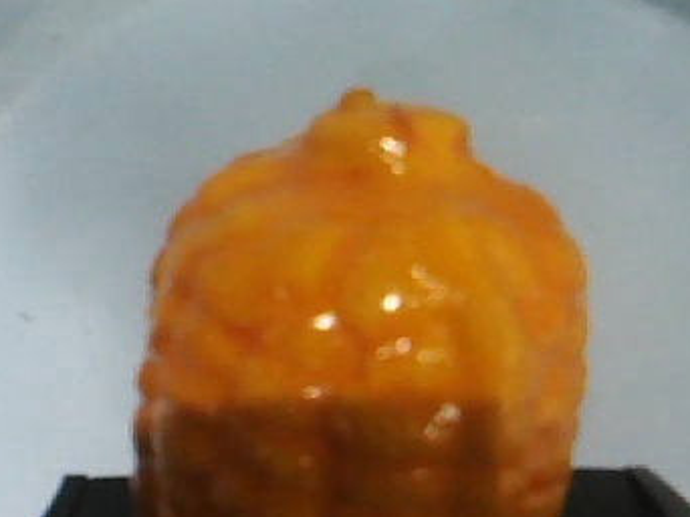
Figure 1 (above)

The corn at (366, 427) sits 0.08 m from the camera.
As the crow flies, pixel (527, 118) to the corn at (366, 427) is 0.06 m.
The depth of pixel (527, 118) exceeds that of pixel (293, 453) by 0.05 m.
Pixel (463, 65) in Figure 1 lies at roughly 0.13 m from the camera.
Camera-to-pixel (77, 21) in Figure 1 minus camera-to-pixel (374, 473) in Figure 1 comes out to 0.06 m.
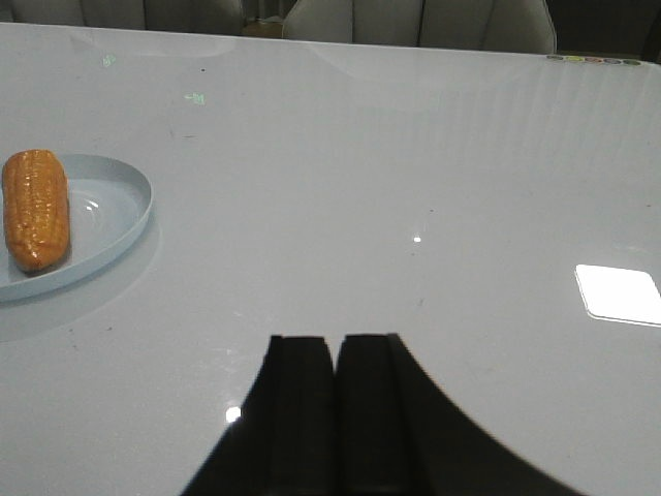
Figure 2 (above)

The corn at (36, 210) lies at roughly 0.36 m from the camera.
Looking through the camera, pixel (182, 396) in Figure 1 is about 0.09 m away.
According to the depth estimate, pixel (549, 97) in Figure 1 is 0.13 m from the camera.
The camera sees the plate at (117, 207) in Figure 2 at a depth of 0.43 m.
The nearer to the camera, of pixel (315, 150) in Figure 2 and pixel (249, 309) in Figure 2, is pixel (249, 309) in Figure 2.
